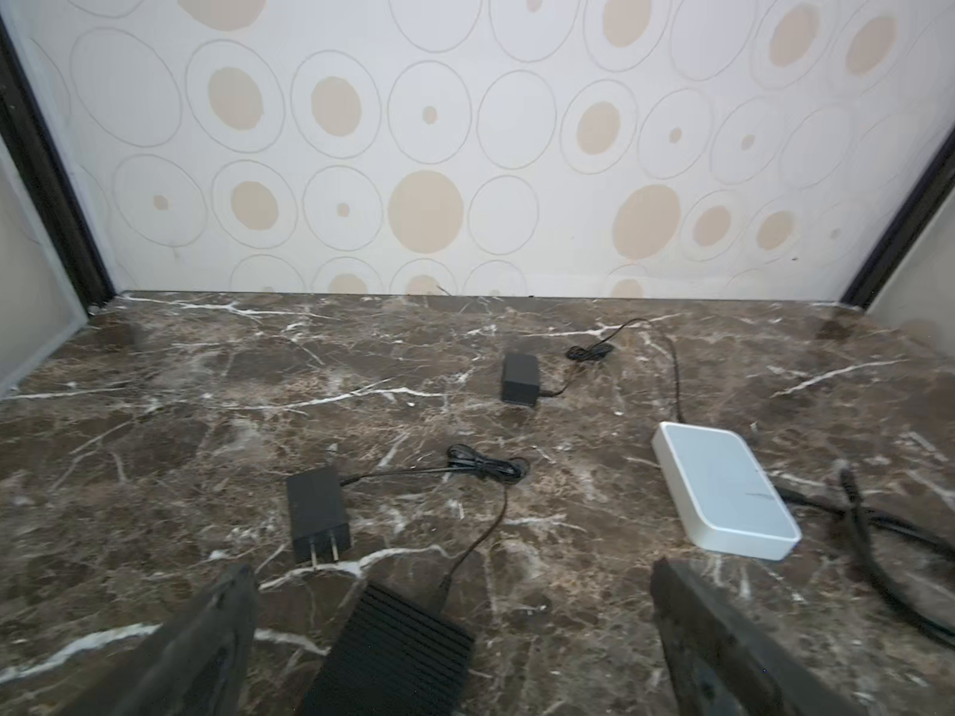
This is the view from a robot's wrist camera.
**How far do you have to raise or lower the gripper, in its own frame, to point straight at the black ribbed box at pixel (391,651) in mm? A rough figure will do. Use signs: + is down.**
126

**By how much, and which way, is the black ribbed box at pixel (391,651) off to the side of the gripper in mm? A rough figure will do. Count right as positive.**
-30

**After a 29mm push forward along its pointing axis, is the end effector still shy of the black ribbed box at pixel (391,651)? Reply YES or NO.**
YES

